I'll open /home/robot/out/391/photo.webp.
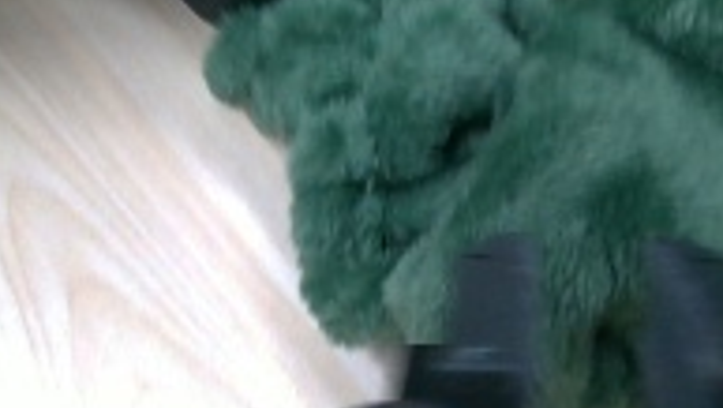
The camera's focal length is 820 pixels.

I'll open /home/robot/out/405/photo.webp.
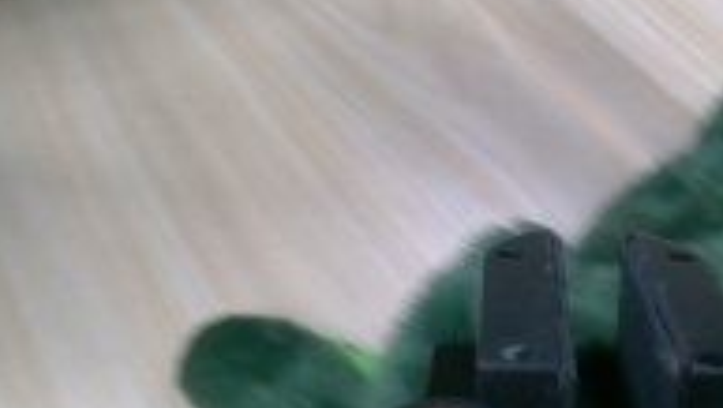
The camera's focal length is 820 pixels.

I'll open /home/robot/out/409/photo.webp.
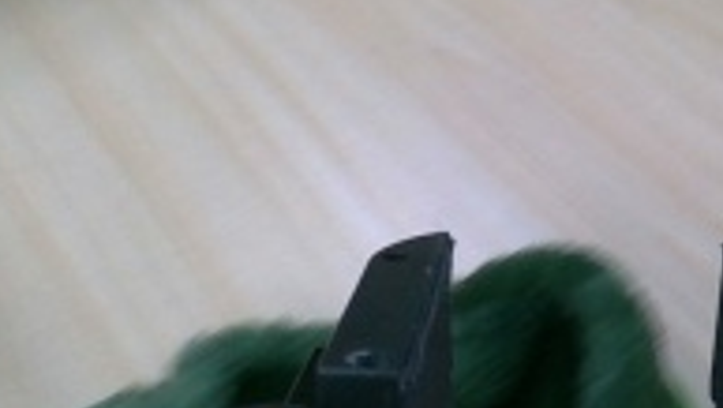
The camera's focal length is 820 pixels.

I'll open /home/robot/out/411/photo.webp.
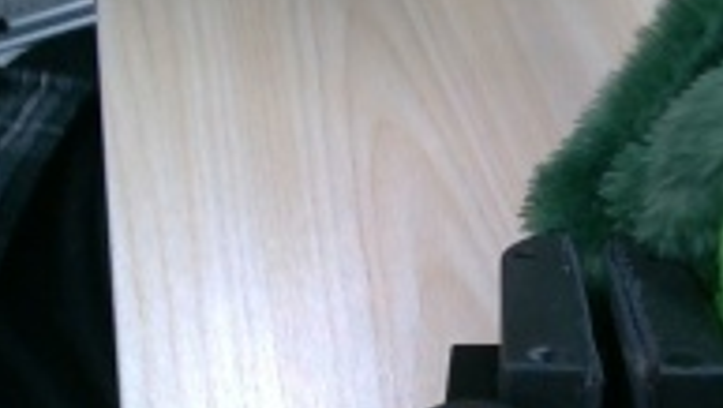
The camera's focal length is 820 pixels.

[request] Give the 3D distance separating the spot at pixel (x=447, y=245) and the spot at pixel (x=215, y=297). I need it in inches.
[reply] 2.0
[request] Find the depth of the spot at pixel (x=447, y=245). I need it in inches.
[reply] 6.8
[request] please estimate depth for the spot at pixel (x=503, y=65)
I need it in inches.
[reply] 7.8
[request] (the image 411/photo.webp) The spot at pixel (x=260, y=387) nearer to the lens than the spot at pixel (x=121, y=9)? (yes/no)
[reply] Yes.
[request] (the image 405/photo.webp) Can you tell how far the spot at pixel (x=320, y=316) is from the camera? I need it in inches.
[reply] 7.9
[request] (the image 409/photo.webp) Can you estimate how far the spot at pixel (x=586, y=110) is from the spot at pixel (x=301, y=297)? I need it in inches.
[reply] 4.2
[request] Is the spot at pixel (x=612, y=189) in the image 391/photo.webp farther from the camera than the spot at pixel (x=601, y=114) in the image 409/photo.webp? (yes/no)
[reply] No.
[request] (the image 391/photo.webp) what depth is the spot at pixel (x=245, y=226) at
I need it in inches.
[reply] 8.2
